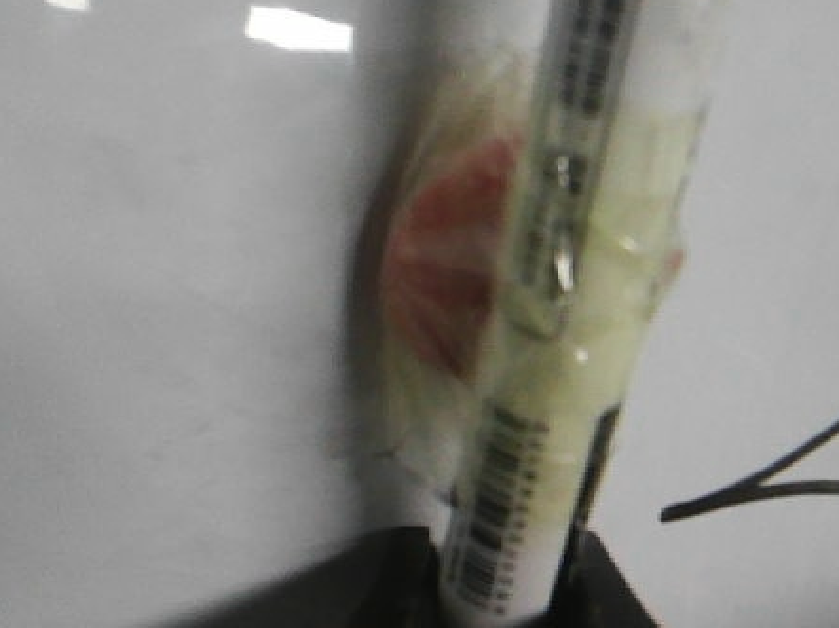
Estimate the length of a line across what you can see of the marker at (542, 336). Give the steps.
Real span ≈ 1.3 cm
Edge pixels: (489, 326), (634, 354)
Span in the image = √((634 − 489)² + (354 − 326)²) = 148 px
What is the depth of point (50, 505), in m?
0.09
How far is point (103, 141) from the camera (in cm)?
7.9
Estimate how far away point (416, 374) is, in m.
0.10
